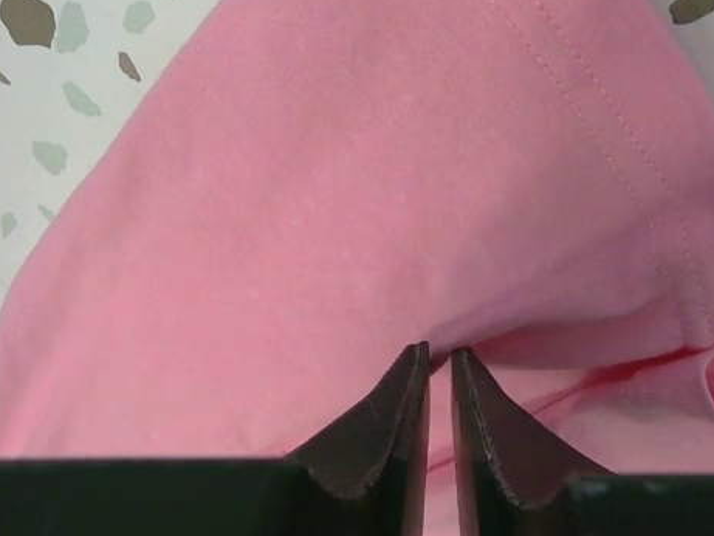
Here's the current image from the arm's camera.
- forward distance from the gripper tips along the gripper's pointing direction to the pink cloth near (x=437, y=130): 0.034 meters.
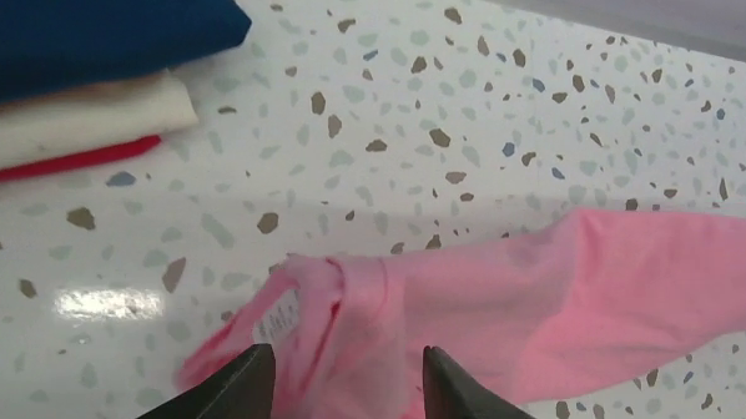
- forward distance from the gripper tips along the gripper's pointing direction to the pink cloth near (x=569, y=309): 0.173 meters.
